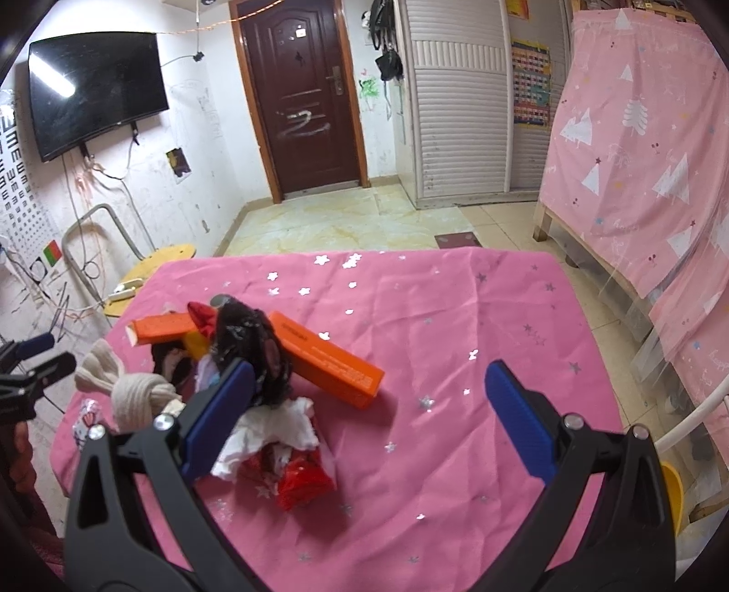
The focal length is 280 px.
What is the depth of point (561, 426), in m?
0.06
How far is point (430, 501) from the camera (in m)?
0.13
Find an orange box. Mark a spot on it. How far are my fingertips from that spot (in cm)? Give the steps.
Where the fingertips would meet: pixel (371, 364), depth: about 12.9 cm
Orange box: pixel (325, 364), depth: about 17.4 cm
Ahead = object depth - fingertip depth = 17.4 - 12.9 = 4.5 cm
Right of the fingertips: about -3.0 cm
Down from the fingertips: about 1.3 cm
Total distance = sqrt(ahead^2 + right^2 + down^2) = sqrt(4.5^2 + (-3.0)^2 + 1.3^2) = 5.6 cm
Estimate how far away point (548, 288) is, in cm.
24.5
